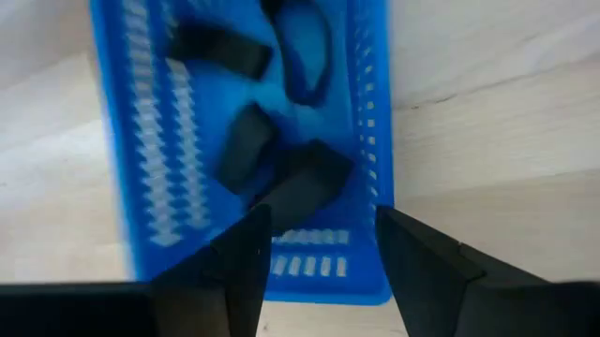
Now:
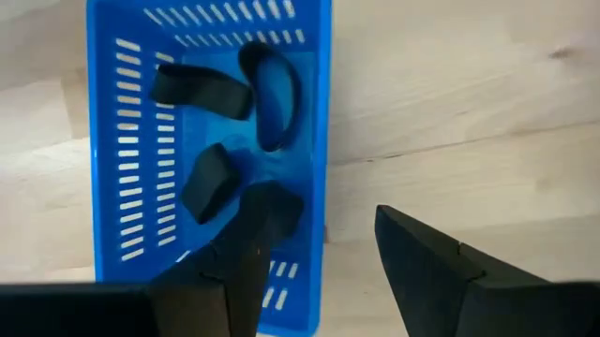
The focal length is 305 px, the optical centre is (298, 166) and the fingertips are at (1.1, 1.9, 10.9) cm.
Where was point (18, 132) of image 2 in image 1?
[55, 113]
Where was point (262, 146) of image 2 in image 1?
[296, 101]
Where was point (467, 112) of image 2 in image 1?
[534, 37]
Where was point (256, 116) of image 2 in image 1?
[283, 70]
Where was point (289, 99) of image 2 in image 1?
[320, 47]
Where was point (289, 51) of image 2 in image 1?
out of view
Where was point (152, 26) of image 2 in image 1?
out of view
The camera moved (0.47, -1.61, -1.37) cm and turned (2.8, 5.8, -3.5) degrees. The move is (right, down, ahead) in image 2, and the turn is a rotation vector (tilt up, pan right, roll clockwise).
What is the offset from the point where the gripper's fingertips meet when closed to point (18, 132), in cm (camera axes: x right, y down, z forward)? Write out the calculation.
In image 1: (55, 113)
Lens distortion: small
Without the rotation = (55, 113) rotated by (-2.8, -5.8, 3.5) degrees = (6, 107)
Shift in y = 107 - 132 = -25 px
Pixels from centre = 107 - 166 = -59 px
Depth = (focal length * move down - pixels from centre * move ahead) / shift = (305 * (-1.61) - (-59) * (-1.37)) / (-25) = (-491.05 - 80.83) / (-25) = -571.88 / (-25) = 22.9 cm
Right of the camera: about -21.3 cm
Down from the camera: about -2.6 cm
Offset = (right, down, depth) - fingertips = (-21.3, -2.6, 22.9) - (1.1, 1.9, 10.9) = (-22.4, -4.5, 12.0) cm
Is that point where the fingertips would close? no
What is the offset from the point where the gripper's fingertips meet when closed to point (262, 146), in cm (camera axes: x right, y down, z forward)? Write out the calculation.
In image 1: (296, 101)
Lens distortion: small
Without the rotation = (296, 101) rotated by (-2.8, -5.8, 3.5) degrees = (269, 115)
Shift in y = 115 - 146 = -31 px
Pixels from centre = 115 - 166 = -51 px
Depth = (focal length * move down - pixels from centre * move ahead) / shift = (305 * (-1.61) - (-51) * (-1.37)) / (-31) = (-491.05 - 69.87) / (-31) = -560.92 / (-31) = 18.1 cm
Right of the camera = (x - centre x) * depth / focal length = (262 - 298) * 18.1 / 305 = -2.1 cm
Down from the camera = (y - centre y) * depth / focal length = (146 - 166) * 18.1 / 305 = -1.2 cm
Offset = (right, down, depth) - fingertips = (-2.1, -1.2, 18.1) - (1.1, 1.9, 10.9) = (-3.2, -3.1, 7.2) cm
Is that point where the fingertips would close? no
